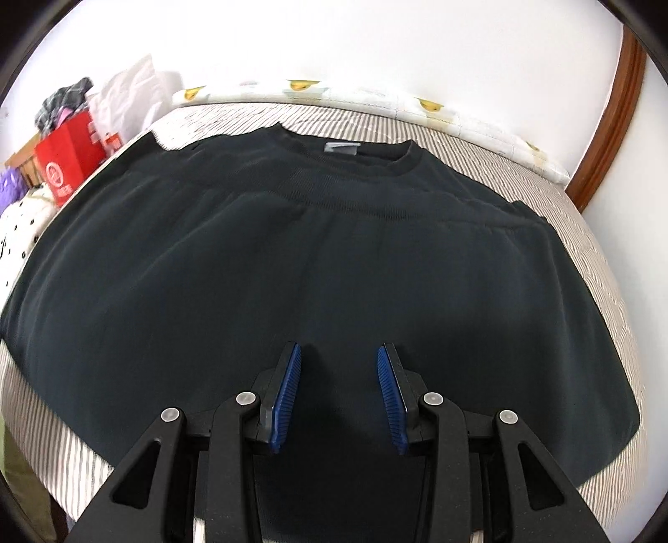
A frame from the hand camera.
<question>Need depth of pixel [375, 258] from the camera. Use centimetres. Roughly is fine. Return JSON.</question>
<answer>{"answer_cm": 16}</answer>
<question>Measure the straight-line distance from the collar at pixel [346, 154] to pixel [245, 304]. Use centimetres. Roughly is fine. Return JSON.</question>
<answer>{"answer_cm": 21}</answer>
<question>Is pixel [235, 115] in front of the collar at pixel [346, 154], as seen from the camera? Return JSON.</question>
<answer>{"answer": false}</answer>
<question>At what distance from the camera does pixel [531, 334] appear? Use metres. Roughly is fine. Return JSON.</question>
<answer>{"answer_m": 0.13}</answer>
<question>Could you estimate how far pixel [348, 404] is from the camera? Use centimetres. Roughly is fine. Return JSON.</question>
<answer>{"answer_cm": 11}</answer>
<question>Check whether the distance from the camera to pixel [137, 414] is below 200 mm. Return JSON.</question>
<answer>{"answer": true}</answer>
